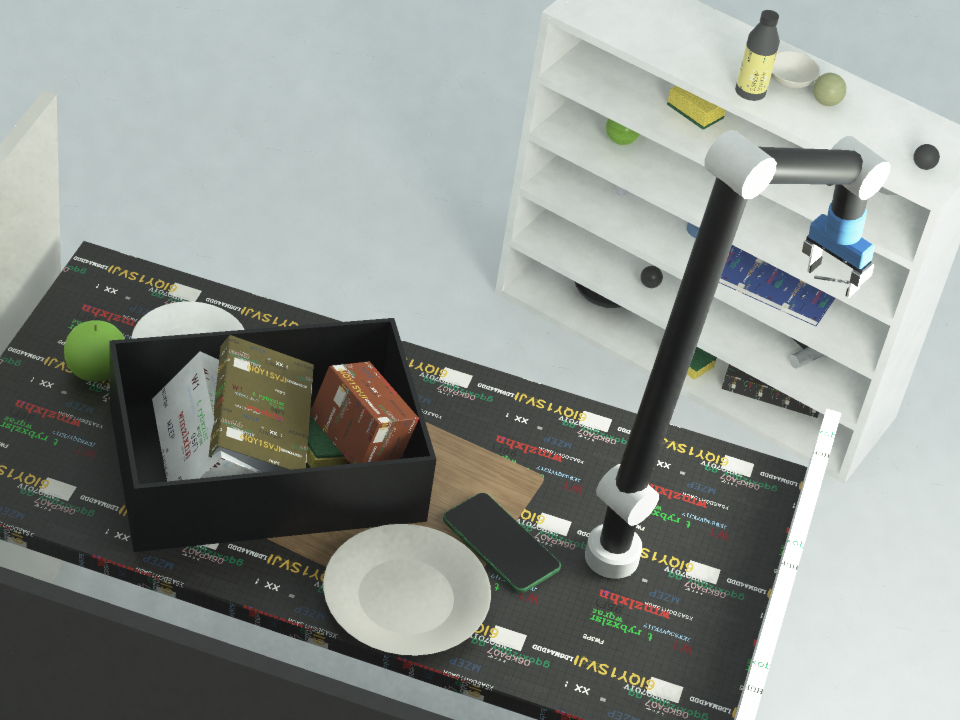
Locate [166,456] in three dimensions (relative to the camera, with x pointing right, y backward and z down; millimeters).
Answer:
(-403, -2760, 124)

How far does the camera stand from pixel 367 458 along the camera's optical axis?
2.733 metres

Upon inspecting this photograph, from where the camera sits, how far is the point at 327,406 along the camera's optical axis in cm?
277.4

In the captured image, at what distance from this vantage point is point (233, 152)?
14.557ft

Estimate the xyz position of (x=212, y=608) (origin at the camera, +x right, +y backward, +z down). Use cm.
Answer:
(-33.4, -268.4, 31.1)

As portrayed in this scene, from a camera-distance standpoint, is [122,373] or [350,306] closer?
[122,373]

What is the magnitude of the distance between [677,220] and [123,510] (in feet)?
5.174

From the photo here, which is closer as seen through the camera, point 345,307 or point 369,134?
point 345,307

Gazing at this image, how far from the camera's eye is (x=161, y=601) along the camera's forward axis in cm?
358.8

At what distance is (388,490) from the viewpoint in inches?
107.63

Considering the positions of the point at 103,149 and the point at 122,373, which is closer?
the point at 122,373

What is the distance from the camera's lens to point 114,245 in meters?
4.194

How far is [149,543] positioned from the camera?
8.851ft

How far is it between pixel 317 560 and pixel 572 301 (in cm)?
157.8

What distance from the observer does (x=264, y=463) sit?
2.696 m

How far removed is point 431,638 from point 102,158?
6.603 ft

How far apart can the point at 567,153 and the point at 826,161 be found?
4.773 feet
